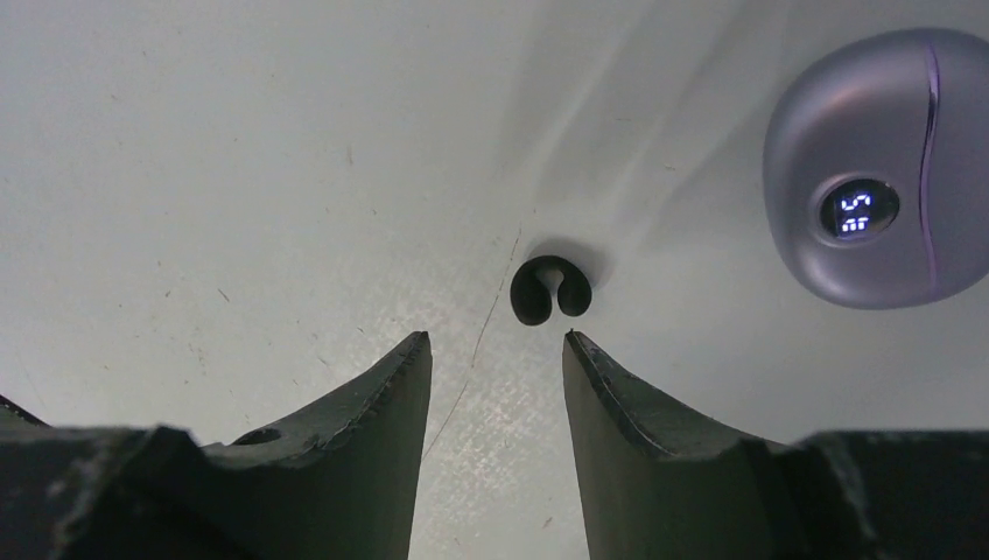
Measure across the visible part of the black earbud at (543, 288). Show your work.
Physical size: about 2.6 cm
Edges: (511, 296), (587, 279)
Size in pixels = sqrt((587 - 511)^2 + (296 - 279)^2) = 78 px
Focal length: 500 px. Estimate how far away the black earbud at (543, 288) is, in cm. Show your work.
Depth = focal length * physical size / size in pixels = 500 * 2.6 / 78 = 16.7 cm
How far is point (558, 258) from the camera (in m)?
0.166
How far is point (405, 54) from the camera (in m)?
0.151
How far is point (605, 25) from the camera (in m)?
0.130
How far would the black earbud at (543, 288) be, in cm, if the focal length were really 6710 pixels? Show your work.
Depth = focal length * physical size / size in pixels = 6710 * 2.6 / 78 = 223.7 cm
